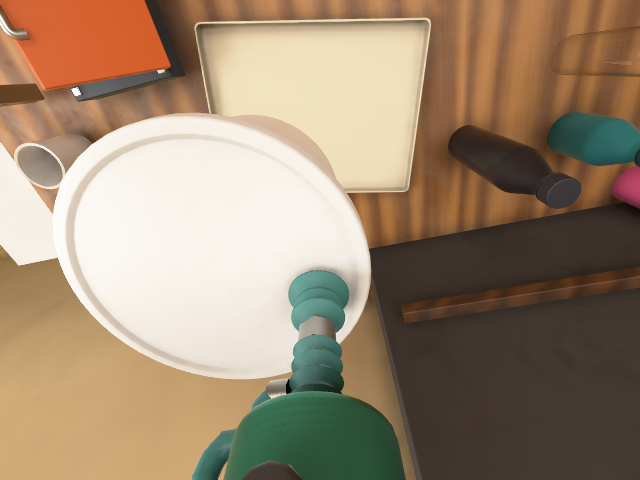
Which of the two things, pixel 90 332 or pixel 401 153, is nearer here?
pixel 401 153

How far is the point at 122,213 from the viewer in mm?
110

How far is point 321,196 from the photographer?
0.104 meters

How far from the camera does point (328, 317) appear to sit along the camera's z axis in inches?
4.24

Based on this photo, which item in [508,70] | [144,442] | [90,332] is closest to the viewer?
[508,70]

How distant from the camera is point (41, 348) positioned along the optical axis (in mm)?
827

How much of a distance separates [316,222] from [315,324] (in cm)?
3.6

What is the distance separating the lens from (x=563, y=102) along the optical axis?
49.6 cm

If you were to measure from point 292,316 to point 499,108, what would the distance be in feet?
1.820

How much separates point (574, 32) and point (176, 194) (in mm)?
623

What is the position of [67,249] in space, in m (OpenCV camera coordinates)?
(-0.097, 0.004, 0.116)

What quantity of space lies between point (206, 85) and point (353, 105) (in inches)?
9.24

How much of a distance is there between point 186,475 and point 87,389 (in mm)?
364

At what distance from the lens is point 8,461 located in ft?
1.804

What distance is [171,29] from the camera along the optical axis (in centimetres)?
45.1

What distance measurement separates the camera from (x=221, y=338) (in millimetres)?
140

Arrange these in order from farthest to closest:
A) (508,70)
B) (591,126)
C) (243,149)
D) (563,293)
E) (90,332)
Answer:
(90,332)
(508,70)
(591,126)
(563,293)
(243,149)

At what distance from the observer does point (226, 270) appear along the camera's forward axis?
0.121 metres

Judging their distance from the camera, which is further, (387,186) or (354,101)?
(387,186)

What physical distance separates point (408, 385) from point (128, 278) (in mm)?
339

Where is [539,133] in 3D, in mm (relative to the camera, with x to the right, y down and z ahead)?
(378, -183, 520)

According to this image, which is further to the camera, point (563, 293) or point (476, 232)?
point (476, 232)

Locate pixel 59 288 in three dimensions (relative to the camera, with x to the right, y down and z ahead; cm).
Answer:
(-97.3, 18.1, 112.7)
